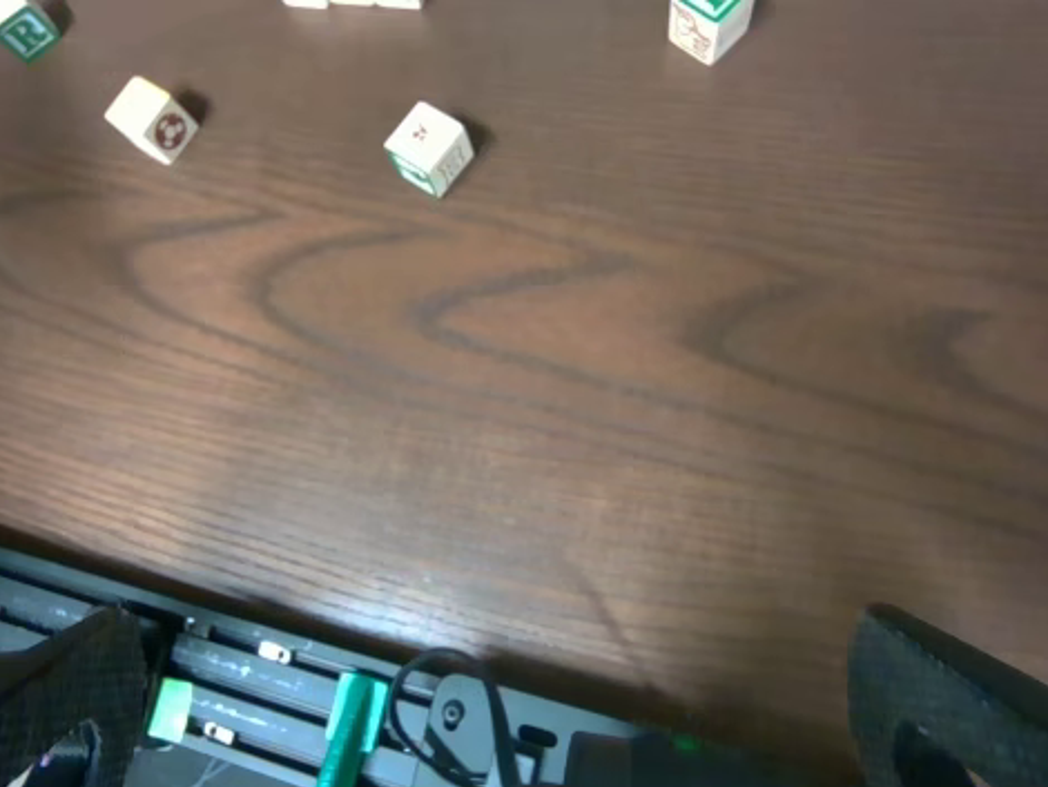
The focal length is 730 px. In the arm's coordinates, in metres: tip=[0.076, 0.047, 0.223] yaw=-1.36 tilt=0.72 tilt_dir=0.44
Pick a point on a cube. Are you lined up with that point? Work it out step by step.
Cube: pixel (429, 143)
Going straight down, the gripper lands at: (589, 616)
Error right in the image ≈ -0.071 m
Error up in the image ≈ 0.226 m
Image right, in the arm's axes = (cos(yaw), sin(yaw)) = (cos(-1.36), sin(-1.36)) = (0.209, -0.978)
Image up, in the arm's axes = (-sin(yaw), cos(yaw)) = (0.978, 0.209)
Move = error right × image right + error up × image up = -0.071 × (0.209, -0.978) + 0.226 × (0.978, 0.209) = (0.206, 0.117) m
Target = tip + move = (0.076, 0.047) + (0.206, 0.117) = (0.282, 0.164) m
Distance to move = √(0.206² + 0.117²) = 0.237 m
Lined up (within 0.02 m)? 0.237 ≥ 0.02, so no
